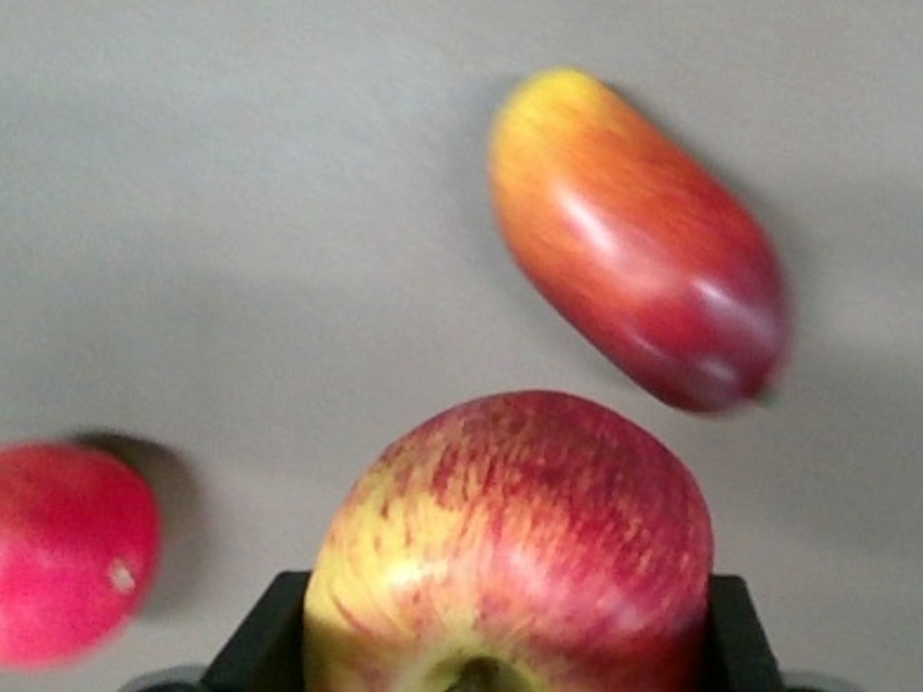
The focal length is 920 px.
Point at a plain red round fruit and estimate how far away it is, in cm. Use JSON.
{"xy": [31, 556], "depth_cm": 29.0}
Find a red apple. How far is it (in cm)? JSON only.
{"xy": [512, 601], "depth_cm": 12.7}
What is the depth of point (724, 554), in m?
0.329
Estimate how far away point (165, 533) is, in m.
0.350
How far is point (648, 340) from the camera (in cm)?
26.8
